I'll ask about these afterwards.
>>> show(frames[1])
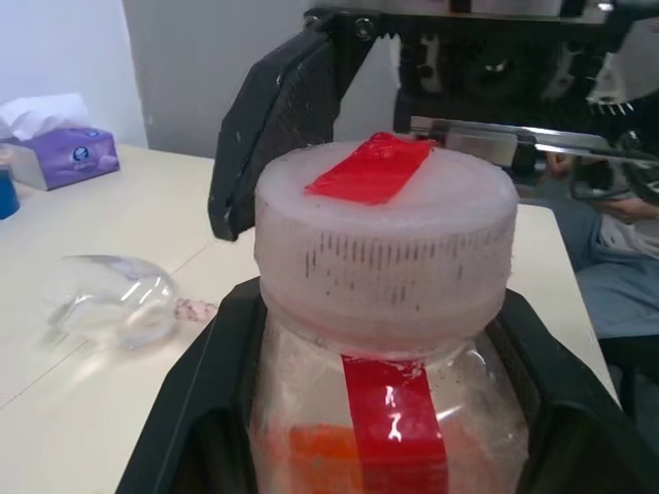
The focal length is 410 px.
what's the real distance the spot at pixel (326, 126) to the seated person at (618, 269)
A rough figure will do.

1.03 metres.

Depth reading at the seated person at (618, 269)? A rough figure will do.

0.90 metres.

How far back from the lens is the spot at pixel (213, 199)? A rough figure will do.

0.07 metres.

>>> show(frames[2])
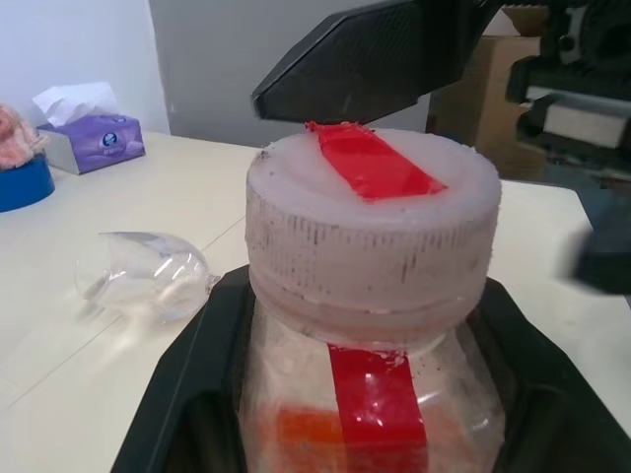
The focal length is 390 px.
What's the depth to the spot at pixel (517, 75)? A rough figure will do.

0.11 metres.

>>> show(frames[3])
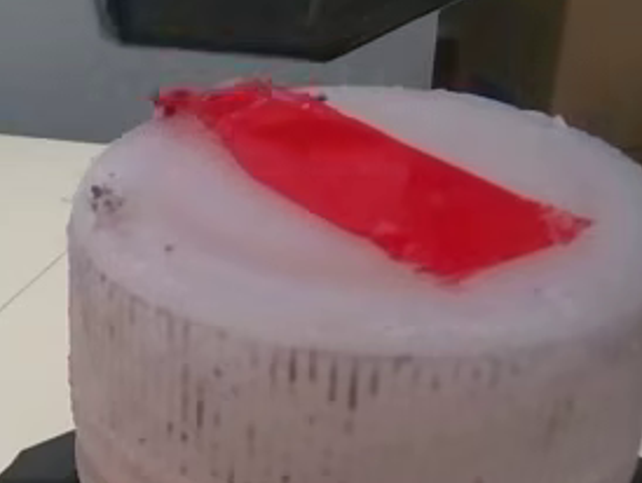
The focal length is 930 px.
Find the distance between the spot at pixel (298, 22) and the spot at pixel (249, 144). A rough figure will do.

0.04 metres.

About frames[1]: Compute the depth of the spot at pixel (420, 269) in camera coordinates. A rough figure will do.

0.05 metres.

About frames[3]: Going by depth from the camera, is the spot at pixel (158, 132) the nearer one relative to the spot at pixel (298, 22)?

Yes.

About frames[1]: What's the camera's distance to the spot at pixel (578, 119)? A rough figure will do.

0.11 metres.

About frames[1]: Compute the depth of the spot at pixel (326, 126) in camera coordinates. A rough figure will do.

0.11 metres.

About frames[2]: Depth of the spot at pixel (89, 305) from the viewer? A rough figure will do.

0.32 metres.

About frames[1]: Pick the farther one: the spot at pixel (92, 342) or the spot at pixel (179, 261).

The spot at pixel (179, 261).

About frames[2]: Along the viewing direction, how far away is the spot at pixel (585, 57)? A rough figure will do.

0.09 metres.

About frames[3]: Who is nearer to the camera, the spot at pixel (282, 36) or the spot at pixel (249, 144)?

The spot at pixel (249, 144).

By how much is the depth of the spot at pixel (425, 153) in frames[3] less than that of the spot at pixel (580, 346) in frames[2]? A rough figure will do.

0.21 metres.

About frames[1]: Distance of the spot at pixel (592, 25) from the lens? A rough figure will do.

0.10 metres.

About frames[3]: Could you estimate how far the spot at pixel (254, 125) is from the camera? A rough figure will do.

0.07 metres.

